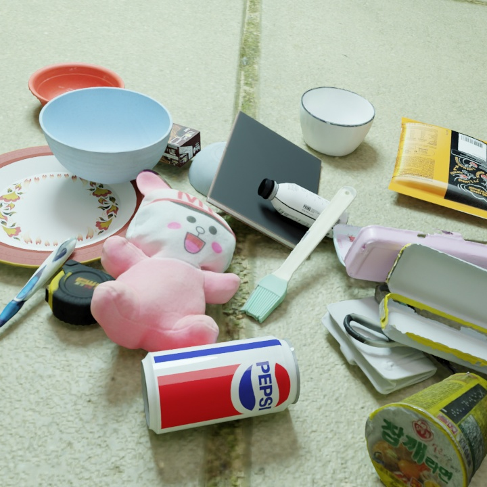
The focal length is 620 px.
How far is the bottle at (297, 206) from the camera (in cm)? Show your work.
Edge pixels: (261, 181), (345, 223)
Real size: about 11.6 cm
Size in the image = sqrt((345 - 261)^2 + (223 - 181)^2) = 94 px
Distance = focal length * real size / size in the image = 620 * 11.6 / 94 = 76.5 cm
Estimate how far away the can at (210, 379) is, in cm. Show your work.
Edge pixels: (143, 394), (300, 372)
Real size: about 14.2 cm
Size in the image = sqrt((300 - 143)^2 + (394 - 372)^2) = 159 px
Distance = focal length * real size / size in the image = 620 * 14.2 / 159 = 55.4 cm
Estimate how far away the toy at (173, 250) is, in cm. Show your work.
Edge pixels: (148, 170), (148, 351)
Real size: about 18.9 cm
Size in the image = 351 - 170 = 181 px
Distance = focal length * real size / size in the image = 620 * 18.9 / 181 = 64.7 cm
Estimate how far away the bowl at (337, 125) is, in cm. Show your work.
Edge pixels: (300, 116), (374, 116)
Real size: about 11.4 cm
Size in the image = 374 - 300 = 74 px
Distance = focal length * real size / size in the image = 620 * 11.4 / 74 = 95.5 cm
